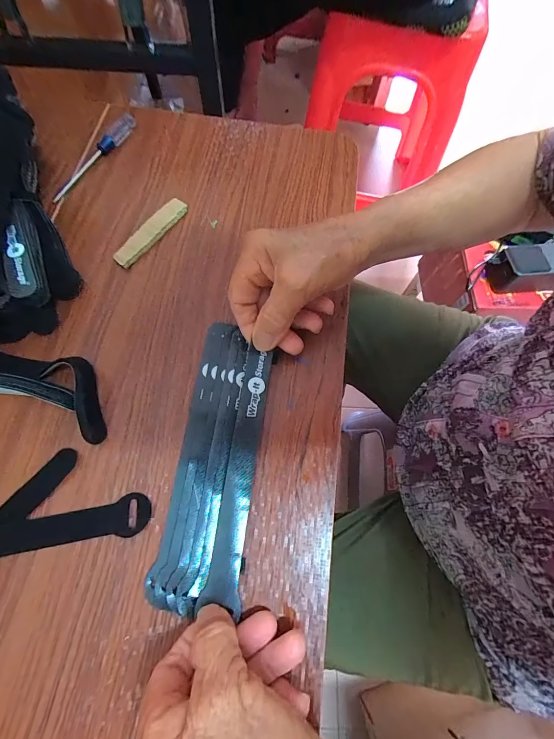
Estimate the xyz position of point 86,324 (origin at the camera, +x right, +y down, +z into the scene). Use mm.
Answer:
(-162, -38, 277)

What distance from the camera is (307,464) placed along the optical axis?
244 mm

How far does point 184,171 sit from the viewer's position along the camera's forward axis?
1.094 ft

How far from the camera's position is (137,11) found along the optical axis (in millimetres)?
512

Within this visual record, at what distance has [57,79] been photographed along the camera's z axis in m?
0.490

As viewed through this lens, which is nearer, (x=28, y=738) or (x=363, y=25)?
(x=28, y=738)

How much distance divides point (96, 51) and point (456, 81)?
25.85 inches

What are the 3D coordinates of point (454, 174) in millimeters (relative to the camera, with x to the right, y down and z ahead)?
(139, -153, 255)

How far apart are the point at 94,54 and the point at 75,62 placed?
34 mm

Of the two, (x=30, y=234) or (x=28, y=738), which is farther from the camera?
(x=30, y=234)

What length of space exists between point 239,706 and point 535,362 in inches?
10.02

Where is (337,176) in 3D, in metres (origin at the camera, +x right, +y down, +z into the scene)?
(0.064, -0.203, 0.344)

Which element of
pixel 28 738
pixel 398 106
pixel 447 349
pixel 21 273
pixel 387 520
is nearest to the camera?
pixel 28 738

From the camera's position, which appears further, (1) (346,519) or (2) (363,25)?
(2) (363,25)

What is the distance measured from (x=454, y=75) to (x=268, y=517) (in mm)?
878

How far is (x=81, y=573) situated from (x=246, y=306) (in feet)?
0.698

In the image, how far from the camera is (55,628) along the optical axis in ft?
0.669

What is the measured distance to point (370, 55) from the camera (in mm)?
627

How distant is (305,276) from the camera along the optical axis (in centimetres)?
21.2

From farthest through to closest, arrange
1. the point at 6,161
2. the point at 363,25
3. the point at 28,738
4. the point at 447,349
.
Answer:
the point at 363,25 > the point at 447,349 > the point at 6,161 > the point at 28,738

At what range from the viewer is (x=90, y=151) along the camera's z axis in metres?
0.336

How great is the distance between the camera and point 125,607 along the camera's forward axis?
20.8 cm

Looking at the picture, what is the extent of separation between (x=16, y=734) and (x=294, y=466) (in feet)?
0.716
